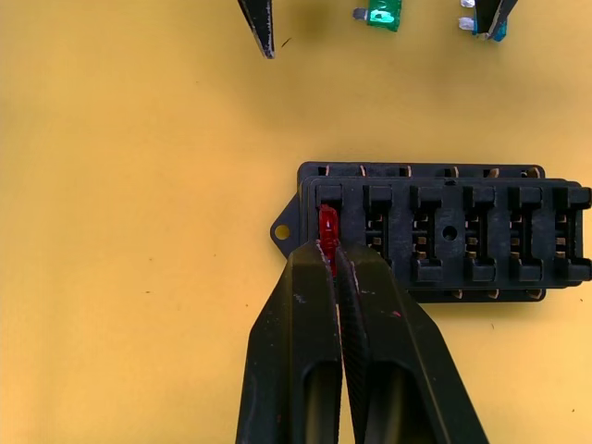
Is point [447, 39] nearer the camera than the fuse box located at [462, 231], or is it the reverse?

The fuse box located at [462, 231].

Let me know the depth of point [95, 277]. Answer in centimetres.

About 13.0 cm.

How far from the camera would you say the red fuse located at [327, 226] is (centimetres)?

About 10.8 cm.

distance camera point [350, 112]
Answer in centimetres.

About 14.3 cm.

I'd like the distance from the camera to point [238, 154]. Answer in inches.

About 5.4 in.

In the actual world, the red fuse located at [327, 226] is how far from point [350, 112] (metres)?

About 0.058 m.

